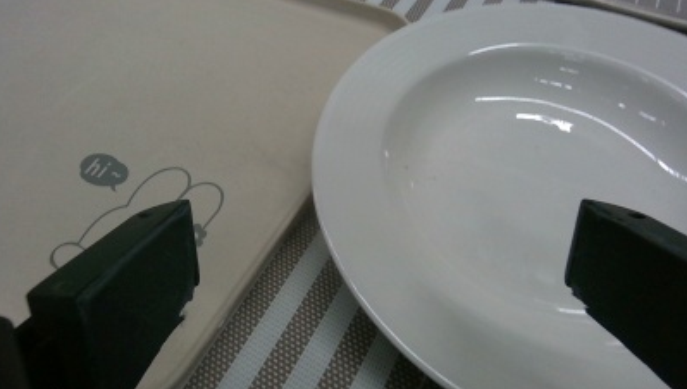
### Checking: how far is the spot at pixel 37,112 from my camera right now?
227 mm

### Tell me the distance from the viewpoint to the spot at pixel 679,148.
176 mm

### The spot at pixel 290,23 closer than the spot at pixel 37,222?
No

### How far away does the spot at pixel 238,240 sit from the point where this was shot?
175 mm

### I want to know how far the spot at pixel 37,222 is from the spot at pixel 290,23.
194 mm

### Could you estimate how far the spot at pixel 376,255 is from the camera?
137 mm

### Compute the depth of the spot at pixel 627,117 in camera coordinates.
189 mm

